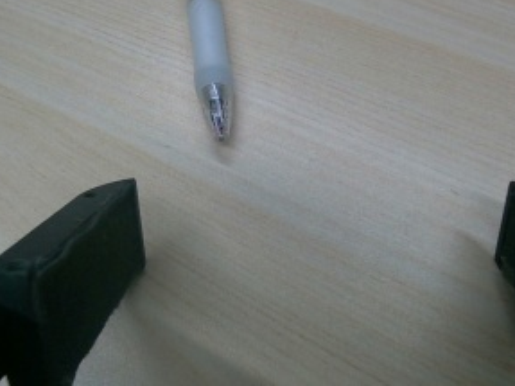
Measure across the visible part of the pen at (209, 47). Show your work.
True span ≈ 1.0 cm
Edges: (193, 49), (225, 46)
Apparent span = √((225 − 193)² + (49 − 46)²) = 32 px
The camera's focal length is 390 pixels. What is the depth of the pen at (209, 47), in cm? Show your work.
Distance from the camera = focal length × true span / apparent span = 390 × 1.0 / 32 = 12.2 cm
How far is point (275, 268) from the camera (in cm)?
10.1
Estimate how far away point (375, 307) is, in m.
0.097
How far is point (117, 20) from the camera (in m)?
0.143
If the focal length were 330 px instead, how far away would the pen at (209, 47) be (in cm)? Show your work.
Distance from the camera = focal length × true span / apparent span = 330 × 1.0 / 32 = 10.3 cm
